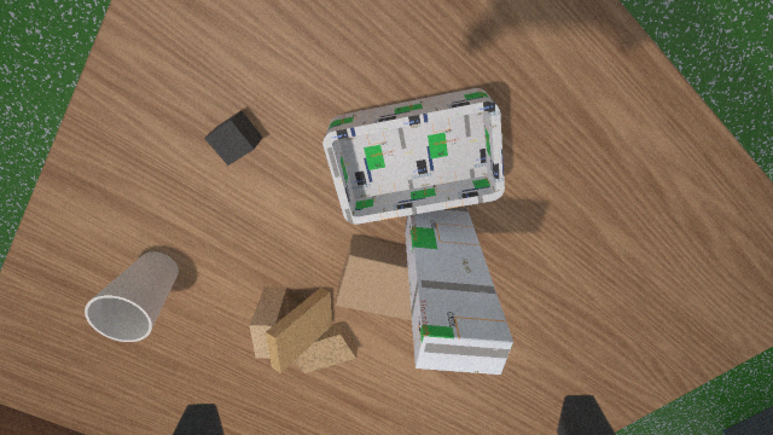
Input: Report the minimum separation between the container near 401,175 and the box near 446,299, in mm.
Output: 12
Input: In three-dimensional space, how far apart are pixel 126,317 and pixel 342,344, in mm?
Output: 273
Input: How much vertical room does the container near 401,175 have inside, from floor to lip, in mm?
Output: 43
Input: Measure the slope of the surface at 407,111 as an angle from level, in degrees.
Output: 89
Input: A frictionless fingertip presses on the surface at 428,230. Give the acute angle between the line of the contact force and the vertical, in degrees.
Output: 90
